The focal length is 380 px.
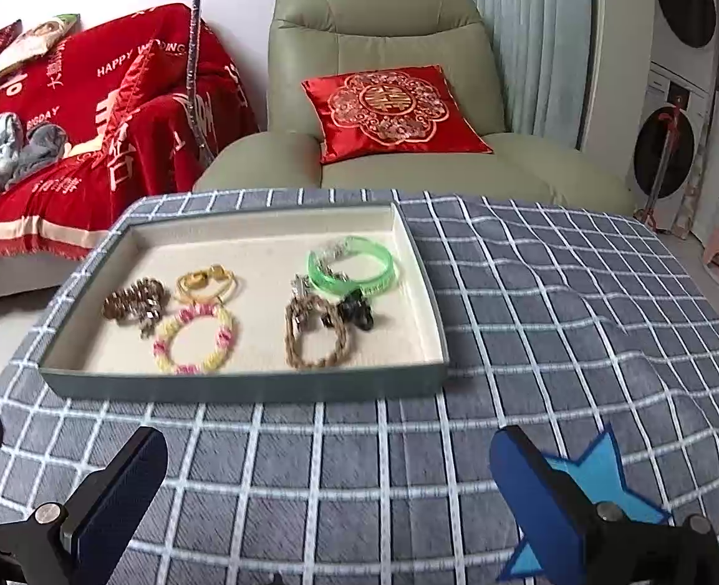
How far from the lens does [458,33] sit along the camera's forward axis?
1058mm

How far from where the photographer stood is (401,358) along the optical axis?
0.867ft

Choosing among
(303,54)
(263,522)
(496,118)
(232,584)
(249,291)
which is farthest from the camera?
(496,118)

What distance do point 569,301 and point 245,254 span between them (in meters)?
0.308

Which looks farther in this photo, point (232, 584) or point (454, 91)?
point (454, 91)

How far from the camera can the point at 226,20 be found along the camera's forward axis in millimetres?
1251

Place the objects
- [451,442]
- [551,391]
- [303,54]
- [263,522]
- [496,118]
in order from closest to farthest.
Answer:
[263,522] → [451,442] → [551,391] → [303,54] → [496,118]

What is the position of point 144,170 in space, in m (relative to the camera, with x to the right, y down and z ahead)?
(-0.502, -0.302, 0.778)

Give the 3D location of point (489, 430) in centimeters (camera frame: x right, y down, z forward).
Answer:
(8.2, 8.4, 21.9)

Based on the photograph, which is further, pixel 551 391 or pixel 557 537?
pixel 551 391

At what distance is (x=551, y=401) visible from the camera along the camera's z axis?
235 millimetres

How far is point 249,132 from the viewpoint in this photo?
4.671 feet

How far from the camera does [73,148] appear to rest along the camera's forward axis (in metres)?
1.106

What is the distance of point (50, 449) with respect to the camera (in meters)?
0.188

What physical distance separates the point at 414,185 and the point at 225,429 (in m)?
0.606

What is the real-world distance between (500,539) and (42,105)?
1.893m

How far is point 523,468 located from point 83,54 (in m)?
1.787

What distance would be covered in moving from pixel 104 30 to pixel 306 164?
47.53 inches

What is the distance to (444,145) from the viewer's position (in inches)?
33.50

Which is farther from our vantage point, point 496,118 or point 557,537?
point 496,118

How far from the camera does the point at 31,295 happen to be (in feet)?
3.766

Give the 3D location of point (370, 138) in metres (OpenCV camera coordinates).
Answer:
(0.030, -0.354, 0.838)

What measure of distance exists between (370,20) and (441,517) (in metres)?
1.305
